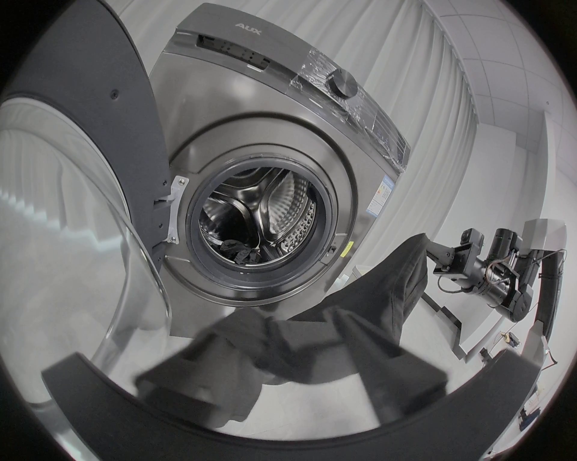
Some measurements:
Prompt: Distance from camera to the spot at 213,306 minus distance to the spot at 304,98: what is it? Round it. Don't use digits.
Response: seventeen centimetres

Prompt: depth from camera for the spot at 385,102
Round it. Don't use digits.
Response: sixty-five centimetres

Prompt: How much distance separates the camera from the spot at 265,240? Round it. Don't use digits.
Response: sixty-nine centimetres

Prompt: How far is the spot at 261,92 from me, looking through this camera? Round it. Don't use digits.
Response: nineteen centimetres

Prompt: Which has the larger depth value, the spot at 221,190 or the spot at 307,171?
Response: the spot at 221,190

